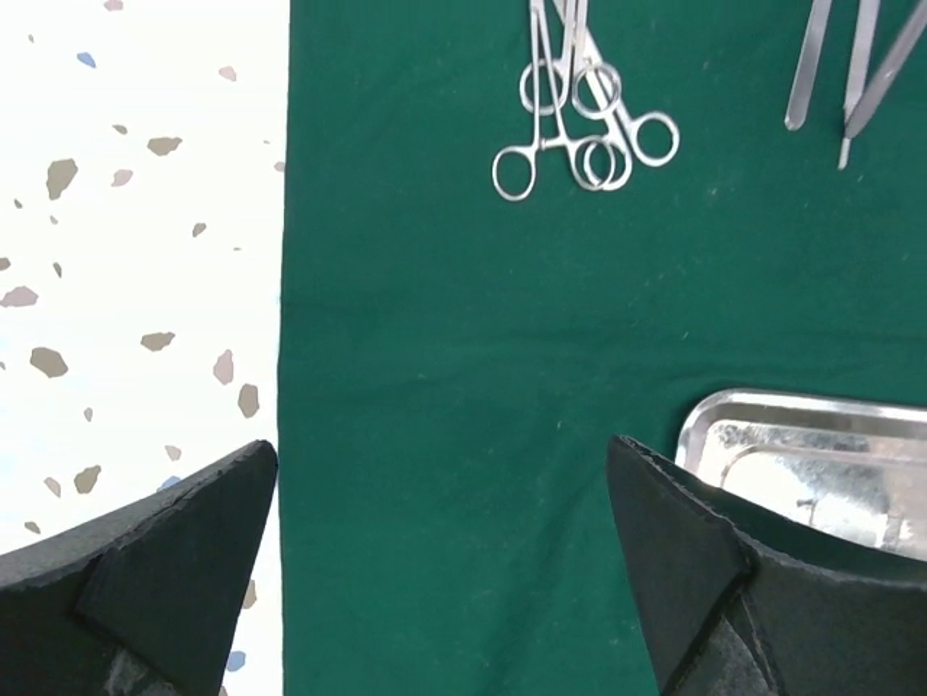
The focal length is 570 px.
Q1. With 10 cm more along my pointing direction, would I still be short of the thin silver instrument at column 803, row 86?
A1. yep

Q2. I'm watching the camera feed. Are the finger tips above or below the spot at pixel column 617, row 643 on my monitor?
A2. above

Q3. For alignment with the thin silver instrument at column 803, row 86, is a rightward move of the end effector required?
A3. yep

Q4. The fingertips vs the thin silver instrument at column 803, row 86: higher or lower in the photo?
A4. lower

